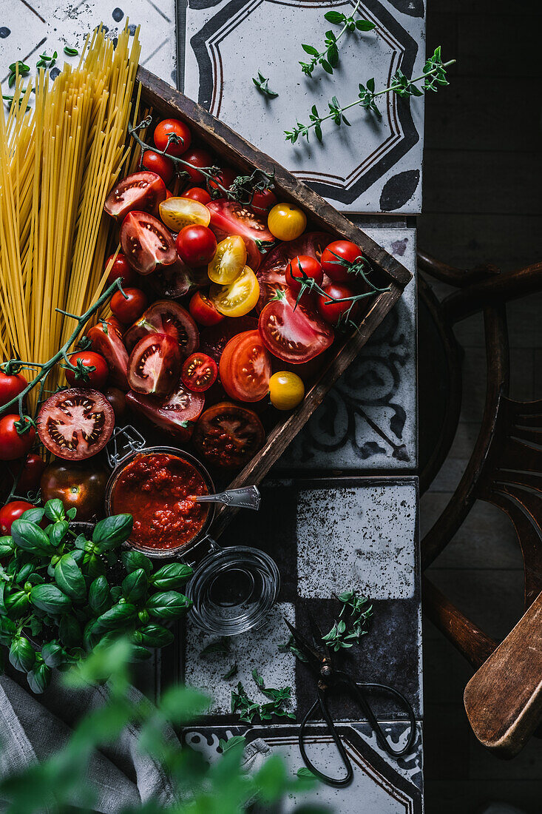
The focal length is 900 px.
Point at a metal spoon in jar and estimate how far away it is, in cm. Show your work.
Position in the image: (234, 497)
Endpoints: (192, 498), (259, 497)
Apparent size = √((259 − 192)² + (498 − 497)²) = 67 px
Physical size ≈ 5.3 cm
Depth = focal length × physical size / apparent size = 900 × 5.3 / 67 = 71.2 cm
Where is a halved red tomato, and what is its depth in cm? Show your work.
Position in the image: (75, 423)
Endpoints: (38, 434), (113, 412)
Apparent size = √((113 − 38)² + (434 − 412)²) = 78 px
Physical size ≈ 6.0 cm
Depth = focal length × physical size / apparent size = 900 × 6.0 / 78 = 69.2 cm
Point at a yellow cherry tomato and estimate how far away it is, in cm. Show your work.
Position in the image: (236, 294)
Endpoints: (217, 309), (257, 280)
Apparent size = √((257 − 217)² + (309 − 280)²) = 49 px
Physical size ≈ 4.0 cm
Depth = focal length × physical size / apparent size = 900 × 4.0 / 49 = 73.5 cm
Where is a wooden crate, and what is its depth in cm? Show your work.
Position in the image: (320, 220)
Endpoints: (140, 67), (333, 383)
Apparent size = √((333 − 140)² + (383 − 67)²) = 370 px
Physical size ≈ 29.3 cm
Depth = focal length × physical size / apparent size = 900 × 29.3 / 370 = 71.3 cm
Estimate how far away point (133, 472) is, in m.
0.706
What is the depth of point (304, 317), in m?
0.712
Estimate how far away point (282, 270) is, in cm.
73.4
